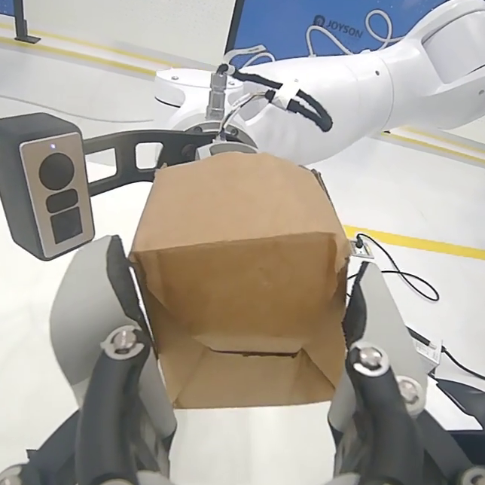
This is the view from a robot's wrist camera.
Q: Whats the length of the carton
Use a full sentence.
A: The maximum extent of the carton is roughly 9.5 centimetres.
Q: What's the minimum gripper opening that fits around the carton? Use a full sentence.
A: Side to side, the width of the carton is about 6.4 centimetres.
